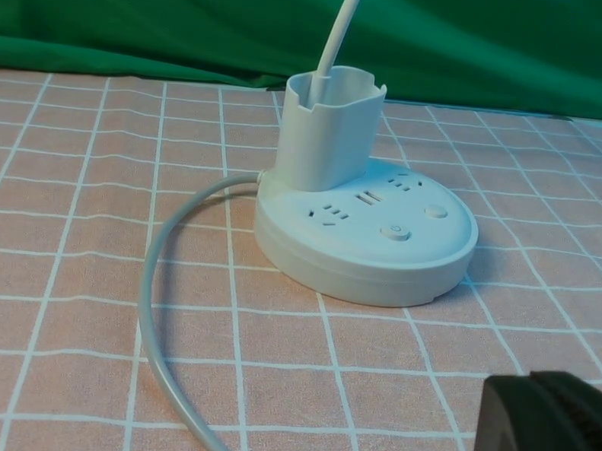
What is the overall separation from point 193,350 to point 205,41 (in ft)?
1.21

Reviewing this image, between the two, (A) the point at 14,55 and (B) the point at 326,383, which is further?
(A) the point at 14,55

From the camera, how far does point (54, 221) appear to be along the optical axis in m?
0.40

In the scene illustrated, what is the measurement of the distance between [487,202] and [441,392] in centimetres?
20.9

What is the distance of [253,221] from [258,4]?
26.6 cm

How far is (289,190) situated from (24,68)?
305 millimetres

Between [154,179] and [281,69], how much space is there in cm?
22.6

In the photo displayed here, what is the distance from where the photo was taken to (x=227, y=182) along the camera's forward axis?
44.9 centimetres

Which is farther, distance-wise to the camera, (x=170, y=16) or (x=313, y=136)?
(x=170, y=16)

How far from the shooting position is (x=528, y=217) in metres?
0.49

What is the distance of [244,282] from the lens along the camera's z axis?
1.230ft

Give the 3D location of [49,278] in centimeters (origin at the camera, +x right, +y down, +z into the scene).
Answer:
(-13.0, 2.8, 35.1)

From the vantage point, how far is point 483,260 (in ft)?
1.43

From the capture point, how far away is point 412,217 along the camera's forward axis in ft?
1.33

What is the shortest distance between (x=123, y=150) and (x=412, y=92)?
0.29m

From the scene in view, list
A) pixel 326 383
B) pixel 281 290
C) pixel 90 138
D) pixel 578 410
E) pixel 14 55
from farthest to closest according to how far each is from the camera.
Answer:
pixel 14 55
pixel 90 138
pixel 281 290
pixel 326 383
pixel 578 410

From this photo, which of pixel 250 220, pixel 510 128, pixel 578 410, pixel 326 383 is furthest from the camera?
pixel 510 128

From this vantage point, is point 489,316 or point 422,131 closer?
point 489,316

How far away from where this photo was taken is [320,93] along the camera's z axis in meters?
0.41

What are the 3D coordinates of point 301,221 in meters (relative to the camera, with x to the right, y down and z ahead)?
(0.000, -0.002, 0.381)

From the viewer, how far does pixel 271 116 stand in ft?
1.90

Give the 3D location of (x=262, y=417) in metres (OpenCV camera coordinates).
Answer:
(-0.017, 0.084, 0.296)

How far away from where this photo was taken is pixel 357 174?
0.43 meters
